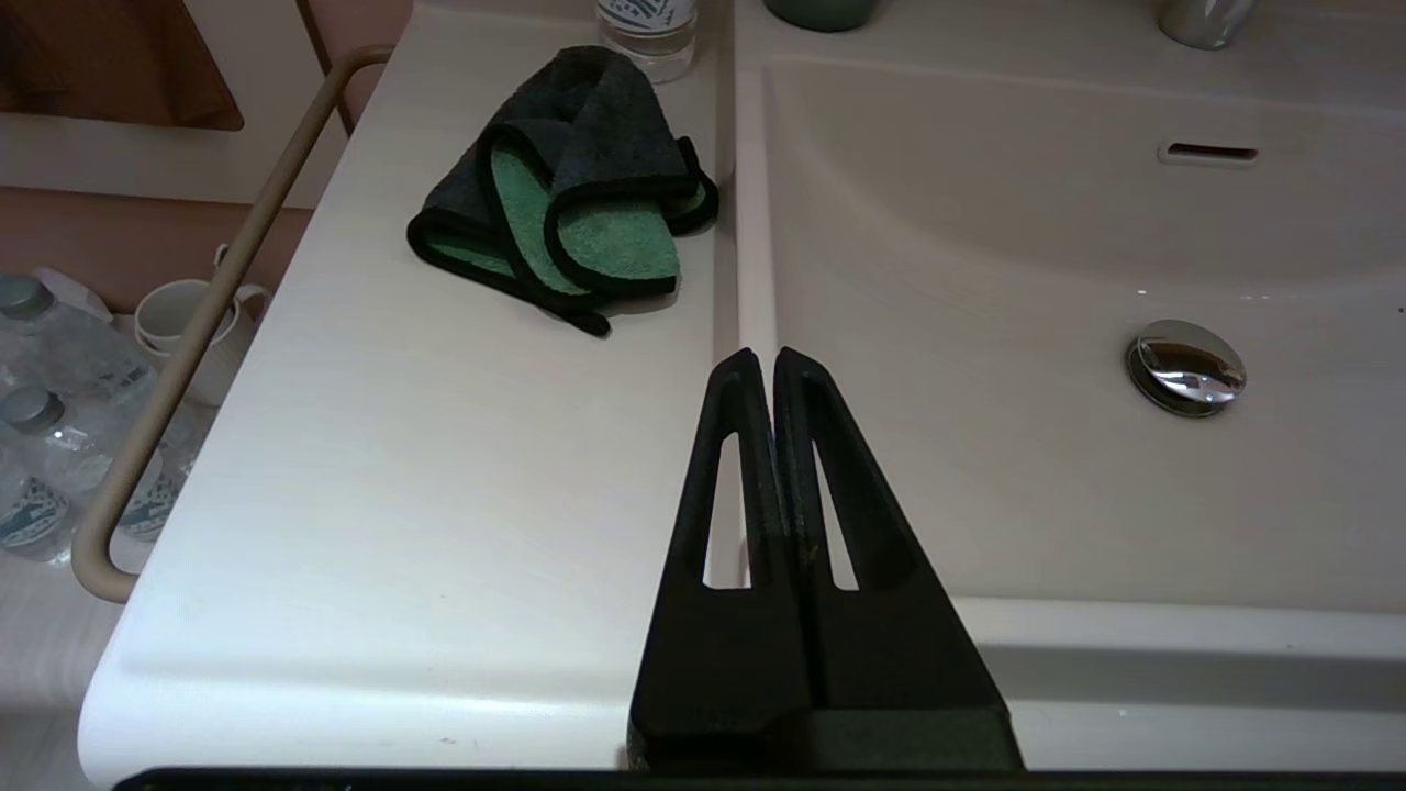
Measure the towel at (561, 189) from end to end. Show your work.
Actual span ~ 12.8 cm
Endpoints: (486, 127), (676, 284)
Apparent span = sqrt((676 - 486)**2 + (284 - 127)**2) = 246 px
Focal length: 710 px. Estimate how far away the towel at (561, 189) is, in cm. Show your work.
Depth = focal length * actual span / apparent span = 710 * 12.8 / 246 = 36.9 cm
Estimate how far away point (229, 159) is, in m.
0.63
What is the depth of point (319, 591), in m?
0.27
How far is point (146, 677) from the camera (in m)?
0.25
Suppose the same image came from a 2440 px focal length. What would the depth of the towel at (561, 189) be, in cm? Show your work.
Depth = focal length * actual span / apparent span = 2440 * 12.8 / 246 = 127.0 cm
